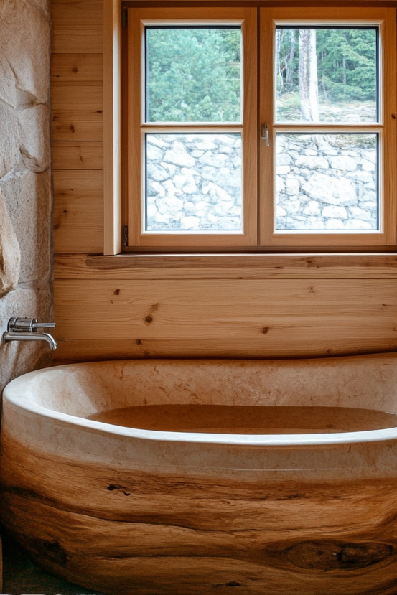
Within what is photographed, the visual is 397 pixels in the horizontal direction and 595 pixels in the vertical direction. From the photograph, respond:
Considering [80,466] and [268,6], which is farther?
[268,6]

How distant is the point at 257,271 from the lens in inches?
86.7

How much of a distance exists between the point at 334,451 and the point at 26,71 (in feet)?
5.19

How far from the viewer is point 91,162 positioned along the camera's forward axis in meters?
2.25

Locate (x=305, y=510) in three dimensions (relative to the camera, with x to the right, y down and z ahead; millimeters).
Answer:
(244, 480, 1318)

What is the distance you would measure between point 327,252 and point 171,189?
0.69 metres

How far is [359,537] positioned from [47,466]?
0.78 metres

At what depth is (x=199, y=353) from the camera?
2.26m

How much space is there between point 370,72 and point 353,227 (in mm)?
643

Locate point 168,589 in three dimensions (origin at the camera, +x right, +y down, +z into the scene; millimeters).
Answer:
(-71, 728, 1504)

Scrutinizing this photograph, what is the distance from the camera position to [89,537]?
1468mm

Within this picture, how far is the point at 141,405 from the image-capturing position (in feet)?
7.17

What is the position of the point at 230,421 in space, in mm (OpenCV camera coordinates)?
(117, 444, 2101)

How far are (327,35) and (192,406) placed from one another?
1585 mm

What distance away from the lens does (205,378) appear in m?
2.17

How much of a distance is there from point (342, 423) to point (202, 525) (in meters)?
0.84

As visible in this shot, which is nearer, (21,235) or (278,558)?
(278,558)

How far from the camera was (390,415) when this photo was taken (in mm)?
2010

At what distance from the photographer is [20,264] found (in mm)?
1977

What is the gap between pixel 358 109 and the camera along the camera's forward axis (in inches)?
89.6
